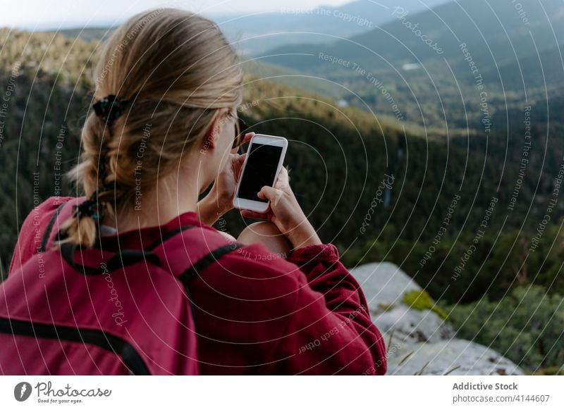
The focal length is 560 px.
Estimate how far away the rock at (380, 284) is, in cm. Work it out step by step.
Edges: (368, 307), (416, 282)
Physical size ≈ 21.8 cm
Apparent size = √((416 − 368)² + (307 − 282)²) = 54 px
Depth = focal length × physical size / apparent size = 560 × 21.8 / 54 = 226.1 cm
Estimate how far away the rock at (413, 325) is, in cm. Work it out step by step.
Edges: (372, 315), (455, 333)
Physical size ≈ 29.4 cm
Apparent size = √((455 − 372)² + (333 − 315)²) = 85 px
Depth = focal length × physical size / apparent size = 560 × 29.4 / 85 = 193.7 cm
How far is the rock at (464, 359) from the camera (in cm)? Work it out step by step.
Edges: (387, 371), (523, 371)
Physical size ≈ 32.2 cm
Apparent size = 523 − 387 = 136 px
Depth = focal length × physical size / apparent size = 560 × 32.2 / 136 = 132.6 cm
